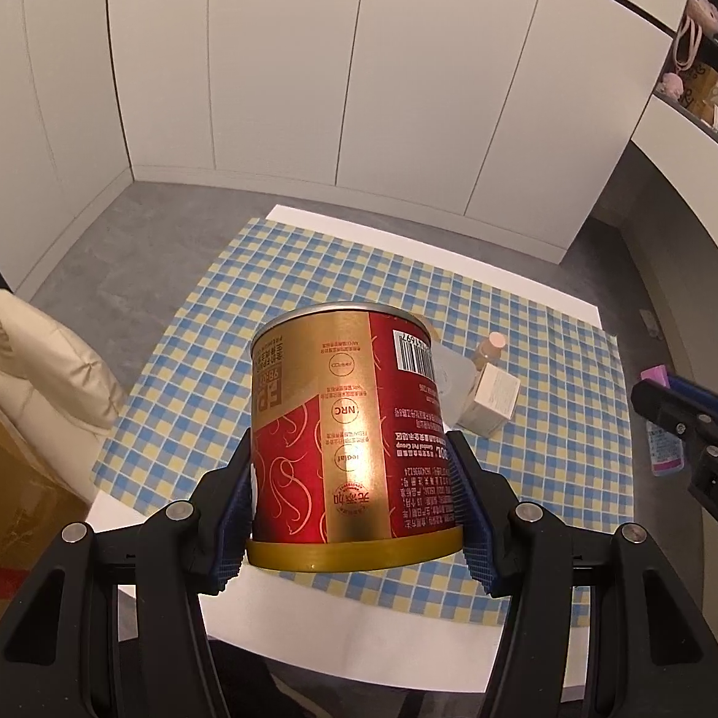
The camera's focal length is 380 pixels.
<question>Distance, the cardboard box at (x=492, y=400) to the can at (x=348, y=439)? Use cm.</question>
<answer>Straight-line distance, the cardboard box at (x=492, y=400) to the can at (x=348, y=439): 29.0 cm.</answer>
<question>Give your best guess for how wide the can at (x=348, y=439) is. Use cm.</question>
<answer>The real width of the can at (x=348, y=439) is roughly 4.9 cm.</answer>
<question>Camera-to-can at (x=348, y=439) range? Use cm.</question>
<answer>Looking through the camera, the can at (x=348, y=439) is about 8.1 cm away.</answer>
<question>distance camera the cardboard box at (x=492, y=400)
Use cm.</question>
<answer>The distance between the lens and the cardboard box at (x=492, y=400) is 33.6 cm.</answer>
